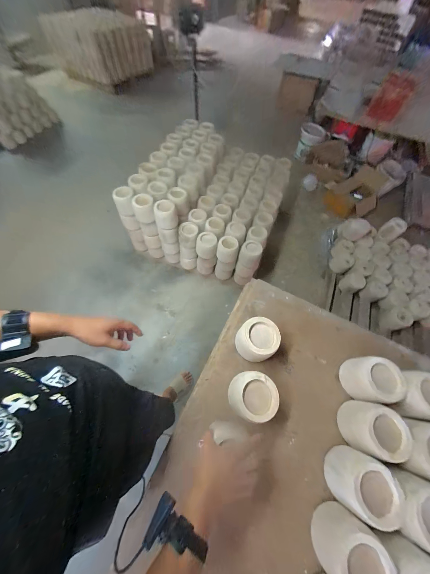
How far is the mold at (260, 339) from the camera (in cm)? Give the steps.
Opposite edges: (234, 339), (281, 339)
Real span: about 16.0 cm
Apparent span = 281 - 234 = 47 px
Focal length: about 190 px
Depth = focal length * real span / apparent span = 190 * 16.0 / 47 = 64.7 cm
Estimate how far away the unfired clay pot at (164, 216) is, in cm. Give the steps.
Opposite edges: (165, 199), (165, 230)
Real span: about 19.2 cm
Apparent span = 230 - 199 = 31 px
Depth = focal length * real span / apparent span = 190 * 19.2 / 31 = 117.7 cm
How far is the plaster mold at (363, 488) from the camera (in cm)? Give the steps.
Opposite edges: (325, 455), (402, 518)
Real span: about 26.2 cm
Apparent span = sqrt((402 - 325)^2 + (518 - 455)^2) = 99 px
Depth = focal length * real span / apparent span = 190 * 26.2 / 99 = 50.3 cm
